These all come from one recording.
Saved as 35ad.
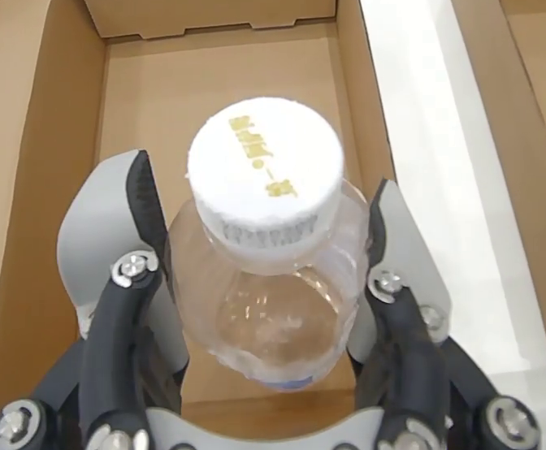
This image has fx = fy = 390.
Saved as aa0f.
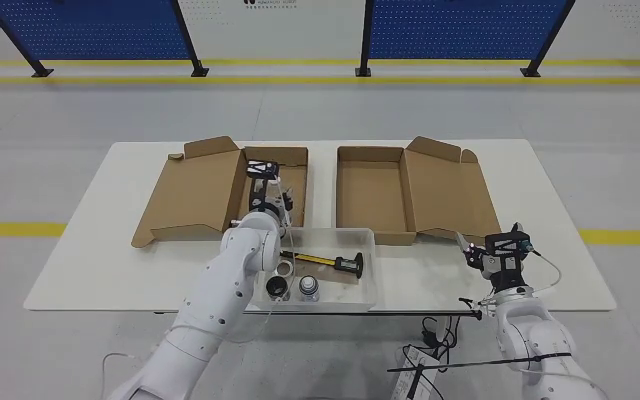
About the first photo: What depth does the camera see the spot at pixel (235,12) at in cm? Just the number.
30.3
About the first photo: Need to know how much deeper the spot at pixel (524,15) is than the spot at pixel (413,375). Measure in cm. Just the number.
23.3
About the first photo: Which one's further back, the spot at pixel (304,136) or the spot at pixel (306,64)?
spot at pixel (306,64)
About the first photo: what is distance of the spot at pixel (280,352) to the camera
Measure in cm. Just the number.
10.6
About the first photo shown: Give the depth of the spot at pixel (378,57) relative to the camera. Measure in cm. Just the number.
30.9
